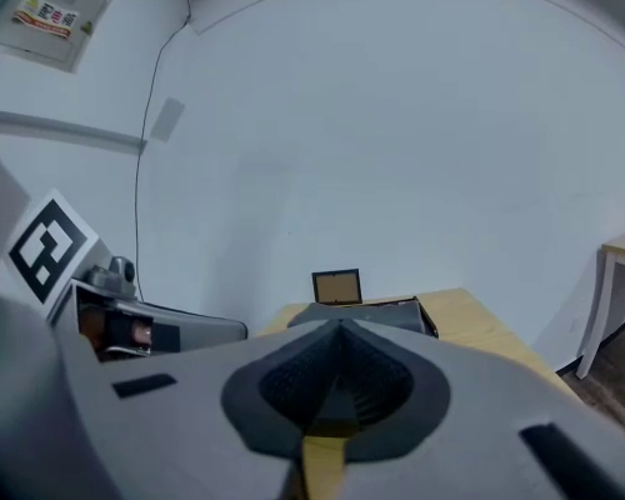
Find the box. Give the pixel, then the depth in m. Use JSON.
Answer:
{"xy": [364, 313], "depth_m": 0.368}

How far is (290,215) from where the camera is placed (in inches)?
23.91

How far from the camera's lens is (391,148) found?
477 millimetres

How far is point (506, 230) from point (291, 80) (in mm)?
896

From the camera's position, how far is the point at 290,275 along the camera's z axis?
64.0 cm

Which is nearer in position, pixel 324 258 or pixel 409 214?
pixel 409 214

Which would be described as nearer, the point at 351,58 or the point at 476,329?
the point at 476,329

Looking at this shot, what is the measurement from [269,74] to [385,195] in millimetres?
636

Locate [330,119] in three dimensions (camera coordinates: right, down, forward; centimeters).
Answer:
(4.8, -41.3, 51.3)

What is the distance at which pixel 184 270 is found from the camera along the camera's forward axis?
0.79 m

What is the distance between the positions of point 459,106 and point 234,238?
895 millimetres

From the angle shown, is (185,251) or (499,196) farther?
(185,251)

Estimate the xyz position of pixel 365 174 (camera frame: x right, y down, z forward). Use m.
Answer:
(0.155, -0.225, 0.515)

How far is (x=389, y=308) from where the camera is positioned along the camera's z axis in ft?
1.19

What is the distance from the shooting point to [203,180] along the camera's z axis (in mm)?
690

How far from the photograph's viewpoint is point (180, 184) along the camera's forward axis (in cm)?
73.0

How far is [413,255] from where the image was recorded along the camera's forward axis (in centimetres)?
51.5

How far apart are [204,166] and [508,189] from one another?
110.0 cm
